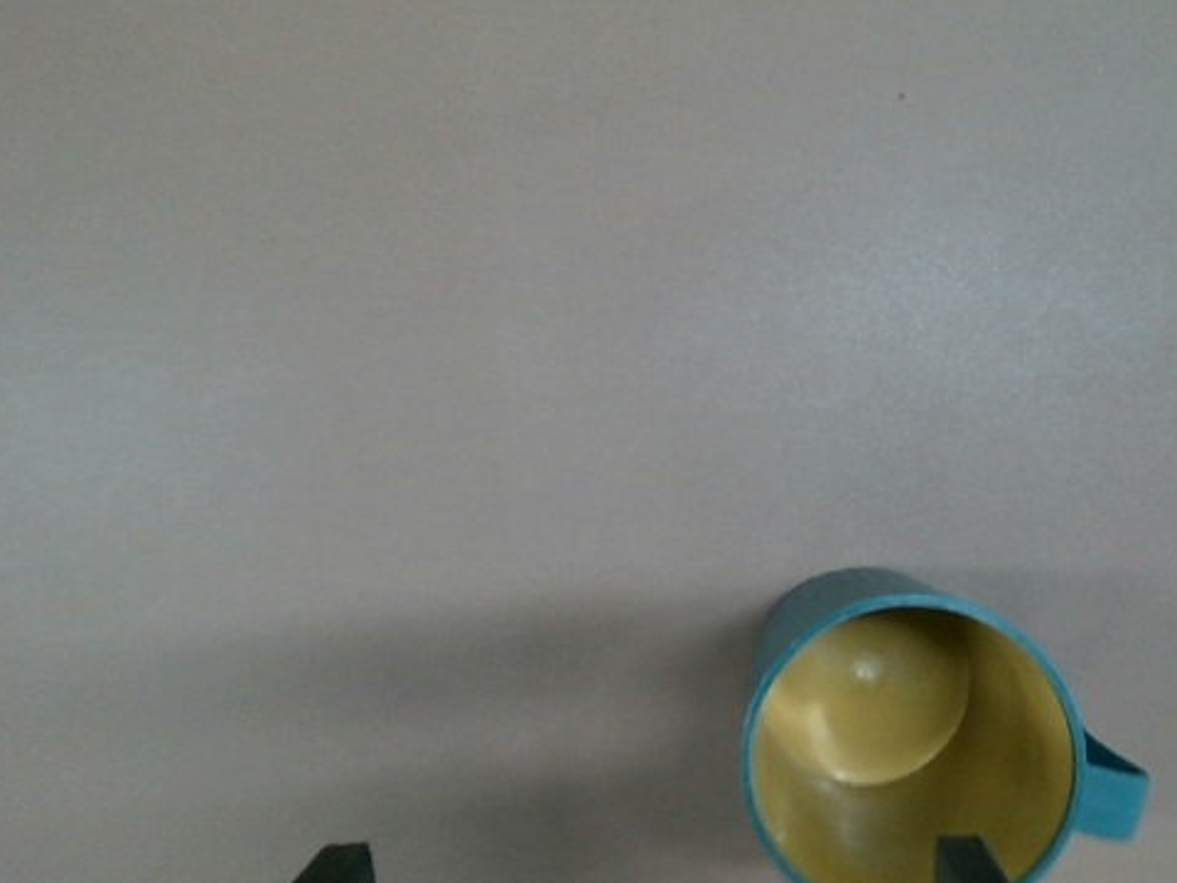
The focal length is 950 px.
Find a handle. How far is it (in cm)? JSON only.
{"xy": [1114, 800], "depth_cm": 23.9}
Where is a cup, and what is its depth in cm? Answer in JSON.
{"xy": [912, 721], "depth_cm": 30.4}
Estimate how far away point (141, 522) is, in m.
0.32
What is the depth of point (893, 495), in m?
0.31
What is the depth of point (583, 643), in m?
0.32
